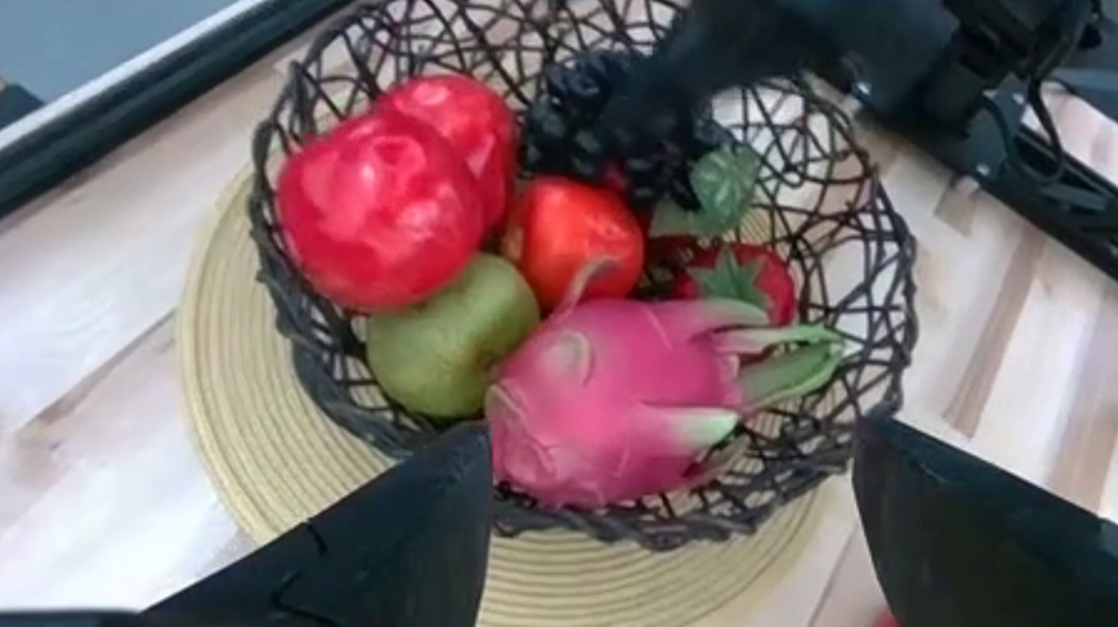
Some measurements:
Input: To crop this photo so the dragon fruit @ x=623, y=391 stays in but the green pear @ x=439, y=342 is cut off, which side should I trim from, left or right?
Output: left
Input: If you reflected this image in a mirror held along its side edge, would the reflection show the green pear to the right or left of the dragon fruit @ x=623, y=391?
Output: right
